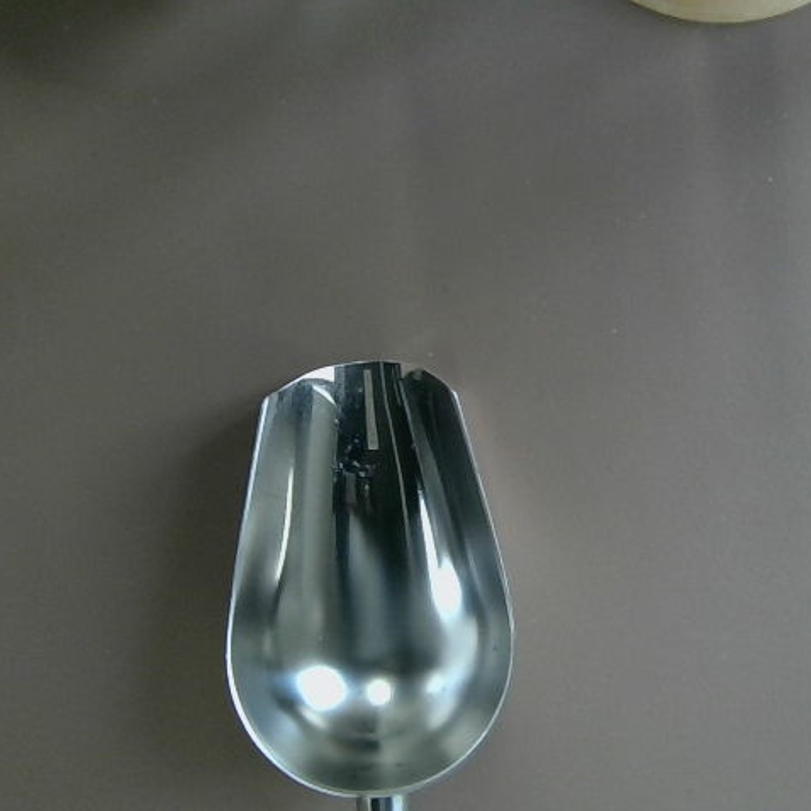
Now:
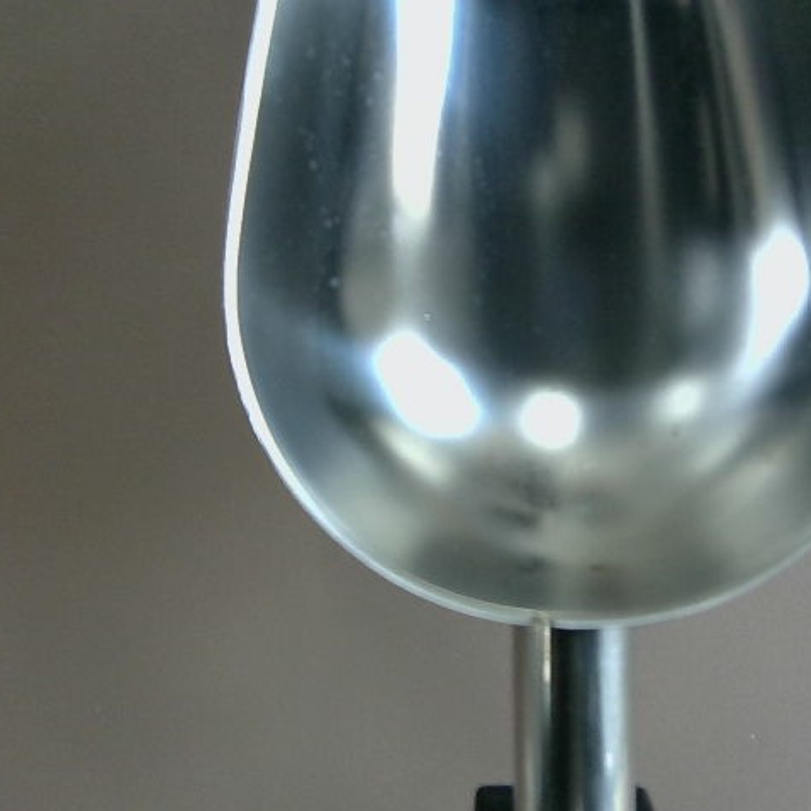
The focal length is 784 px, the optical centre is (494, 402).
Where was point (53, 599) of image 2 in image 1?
out of view
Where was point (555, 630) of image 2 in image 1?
on the gripper
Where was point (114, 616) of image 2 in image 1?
out of view
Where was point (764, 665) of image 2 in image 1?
out of view
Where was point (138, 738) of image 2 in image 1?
out of view
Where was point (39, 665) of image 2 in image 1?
out of view
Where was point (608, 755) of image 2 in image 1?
out of view
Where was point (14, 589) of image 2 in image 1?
out of view
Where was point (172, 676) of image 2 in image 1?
out of view
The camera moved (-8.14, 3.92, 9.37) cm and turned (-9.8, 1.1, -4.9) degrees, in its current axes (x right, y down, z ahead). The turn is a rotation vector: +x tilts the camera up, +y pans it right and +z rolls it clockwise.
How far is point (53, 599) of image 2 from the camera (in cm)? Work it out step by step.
In image 1: out of view, so can't triangulate
Estimated depth ≈ 23.1 cm
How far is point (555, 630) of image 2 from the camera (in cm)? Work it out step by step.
In image 1: it moves with the camera, so can't triangulate
Estimated depth ≈ 8.0 cm
